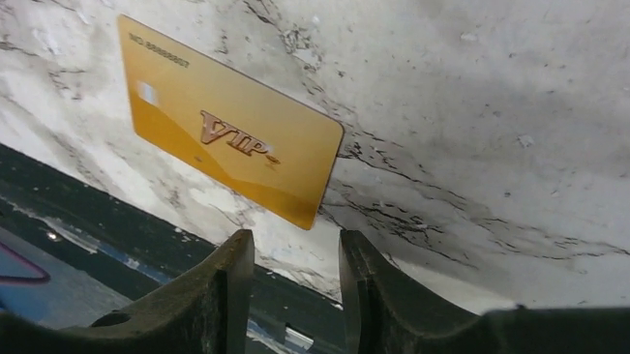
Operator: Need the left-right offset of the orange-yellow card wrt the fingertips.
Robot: Left by 19 mm
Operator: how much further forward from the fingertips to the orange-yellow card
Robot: Approx. 26 mm
